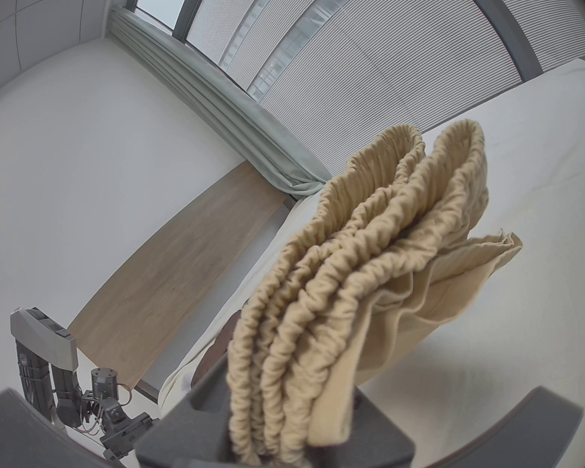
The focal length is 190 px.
the point at (177,203) observed depth ... 37.1 in
proximity winner the point at (167,264) vs the point at (212,103) ... The point at (167,264)
3D dist the point at (177,203) to the point at (167,264) ... 14.0 in
the point at (149,352) vs the point at (220,116) nearer camera ... The point at (149,352)
